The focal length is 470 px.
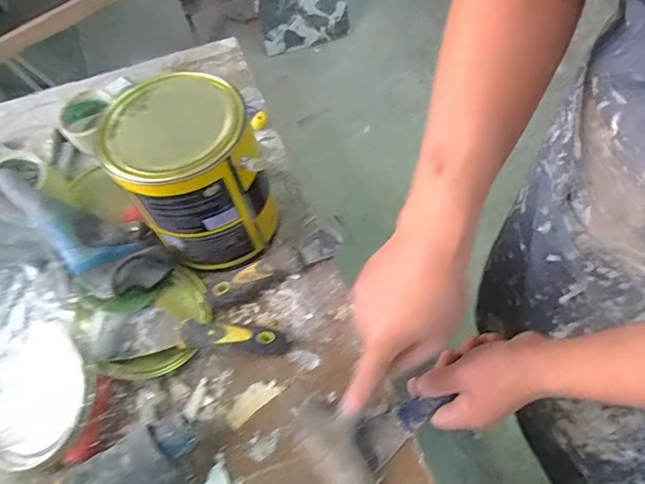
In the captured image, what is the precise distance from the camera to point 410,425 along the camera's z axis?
45.1 centimetres

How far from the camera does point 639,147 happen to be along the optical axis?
0.295 metres

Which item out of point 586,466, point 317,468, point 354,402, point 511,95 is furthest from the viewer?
point 586,466

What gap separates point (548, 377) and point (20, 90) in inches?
75.77

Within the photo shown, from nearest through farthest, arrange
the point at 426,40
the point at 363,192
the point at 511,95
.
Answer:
the point at 511,95 < the point at 363,192 < the point at 426,40

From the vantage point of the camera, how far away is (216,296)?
0.528 metres

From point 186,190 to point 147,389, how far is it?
21.4cm

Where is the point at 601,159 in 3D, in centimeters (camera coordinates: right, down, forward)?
(21.4, -6.3, 34.8)

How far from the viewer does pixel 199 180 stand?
1.412ft

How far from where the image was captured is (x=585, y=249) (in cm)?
46.8

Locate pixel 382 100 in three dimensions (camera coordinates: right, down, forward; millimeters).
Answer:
(226, -524, 1751)

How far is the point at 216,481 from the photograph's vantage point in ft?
1.466

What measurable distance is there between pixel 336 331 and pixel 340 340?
0.036 ft

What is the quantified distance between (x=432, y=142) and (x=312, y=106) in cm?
147.3

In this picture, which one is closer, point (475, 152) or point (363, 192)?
point (475, 152)

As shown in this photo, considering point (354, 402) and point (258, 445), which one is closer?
point (354, 402)

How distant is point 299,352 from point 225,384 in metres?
0.082

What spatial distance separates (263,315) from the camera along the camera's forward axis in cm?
53.4

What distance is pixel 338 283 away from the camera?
0.547 m

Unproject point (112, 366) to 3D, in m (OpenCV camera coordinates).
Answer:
(-0.203, 0.121, 0.478)

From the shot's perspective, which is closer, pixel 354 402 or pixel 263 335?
pixel 354 402

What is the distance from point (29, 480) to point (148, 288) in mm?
206

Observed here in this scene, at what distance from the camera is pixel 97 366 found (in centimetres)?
47.1
